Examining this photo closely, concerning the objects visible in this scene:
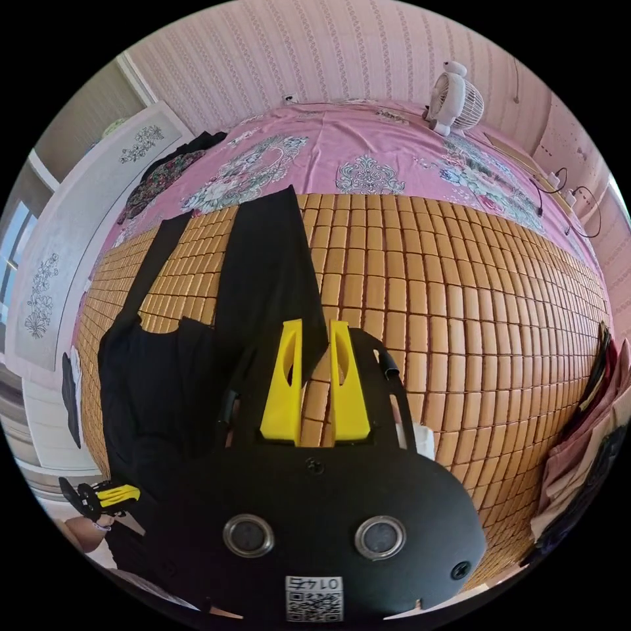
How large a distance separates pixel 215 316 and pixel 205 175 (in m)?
0.485

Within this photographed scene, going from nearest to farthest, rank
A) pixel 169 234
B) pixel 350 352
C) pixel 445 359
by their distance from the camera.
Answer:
pixel 350 352, pixel 445 359, pixel 169 234

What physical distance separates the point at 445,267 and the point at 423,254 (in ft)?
0.097

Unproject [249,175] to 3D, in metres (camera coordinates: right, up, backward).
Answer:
(-0.143, 0.312, -0.307)

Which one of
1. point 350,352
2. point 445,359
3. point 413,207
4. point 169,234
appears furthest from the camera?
point 169,234

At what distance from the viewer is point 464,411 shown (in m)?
0.125

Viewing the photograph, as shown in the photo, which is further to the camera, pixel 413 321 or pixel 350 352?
pixel 413 321

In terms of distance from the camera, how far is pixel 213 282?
22.3cm

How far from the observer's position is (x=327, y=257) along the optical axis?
198 mm

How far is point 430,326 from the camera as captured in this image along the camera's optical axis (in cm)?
15.5

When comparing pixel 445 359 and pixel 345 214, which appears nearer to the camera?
pixel 445 359

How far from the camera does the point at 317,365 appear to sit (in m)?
0.165

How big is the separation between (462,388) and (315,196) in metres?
0.298

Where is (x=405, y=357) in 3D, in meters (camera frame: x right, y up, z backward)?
(0.080, -0.032, -0.151)

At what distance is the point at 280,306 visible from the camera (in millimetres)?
188

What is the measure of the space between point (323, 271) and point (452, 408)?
0.187 meters

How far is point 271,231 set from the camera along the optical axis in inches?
8.91

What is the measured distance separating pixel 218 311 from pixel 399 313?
0.200 metres

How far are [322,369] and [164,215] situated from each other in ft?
1.840

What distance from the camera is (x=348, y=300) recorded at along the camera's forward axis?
0.178m

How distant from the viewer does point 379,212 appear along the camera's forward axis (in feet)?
0.673

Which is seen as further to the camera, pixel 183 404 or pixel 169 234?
pixel 169 234

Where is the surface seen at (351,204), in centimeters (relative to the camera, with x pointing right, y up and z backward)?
(4.9, 15.8, -21.8)
